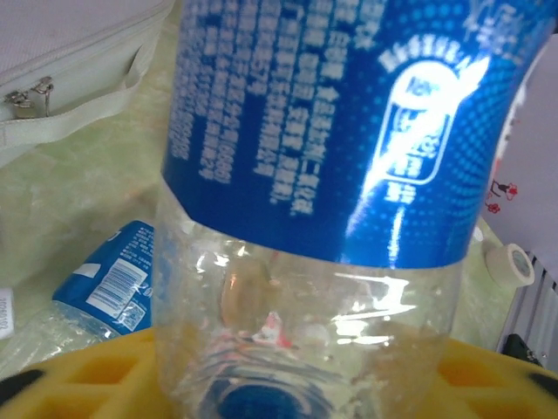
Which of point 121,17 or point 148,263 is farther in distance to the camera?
point 121,17

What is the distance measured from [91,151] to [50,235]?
0.08 m

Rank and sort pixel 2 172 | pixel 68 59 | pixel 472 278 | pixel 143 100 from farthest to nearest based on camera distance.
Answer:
pixel 472 278
pixel 143 100
pixel 2 172
pixel 68 59

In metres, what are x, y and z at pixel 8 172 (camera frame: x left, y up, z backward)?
(0.210, 0.029, -0.263)

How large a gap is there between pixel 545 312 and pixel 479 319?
0.19 m

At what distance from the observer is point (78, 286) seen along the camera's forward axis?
0.21 meters

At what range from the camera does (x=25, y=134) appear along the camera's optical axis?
238mm

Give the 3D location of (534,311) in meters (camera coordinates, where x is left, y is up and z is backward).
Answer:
(-0.423, -0.169, -0.562)

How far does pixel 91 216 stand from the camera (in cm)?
28.0

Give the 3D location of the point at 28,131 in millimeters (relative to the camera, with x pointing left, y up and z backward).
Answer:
(175, 54, -237)

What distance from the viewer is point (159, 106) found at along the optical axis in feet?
1.18

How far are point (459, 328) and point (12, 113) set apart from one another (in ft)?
1.71

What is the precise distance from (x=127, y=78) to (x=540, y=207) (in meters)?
0.68

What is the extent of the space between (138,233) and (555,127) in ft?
2.10

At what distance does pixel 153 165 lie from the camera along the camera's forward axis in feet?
1.07

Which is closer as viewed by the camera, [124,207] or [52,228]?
[52,228]

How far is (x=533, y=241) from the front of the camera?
2.079ft

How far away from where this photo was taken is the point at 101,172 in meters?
0.30

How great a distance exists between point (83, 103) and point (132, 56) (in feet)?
0.21

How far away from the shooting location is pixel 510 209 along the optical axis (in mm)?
634

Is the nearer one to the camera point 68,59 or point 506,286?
point 68,59

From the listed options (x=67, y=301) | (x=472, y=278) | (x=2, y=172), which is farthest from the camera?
(x=472, y=278)

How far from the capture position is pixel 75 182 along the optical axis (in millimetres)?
285
